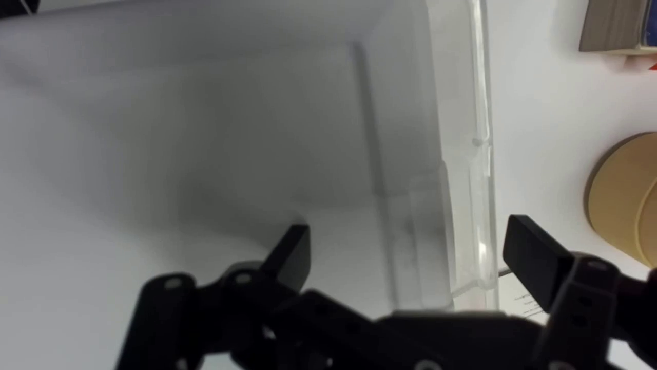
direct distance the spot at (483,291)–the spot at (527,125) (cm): 14.0
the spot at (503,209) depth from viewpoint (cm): 29.8
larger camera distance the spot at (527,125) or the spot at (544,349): spot at (527,125)
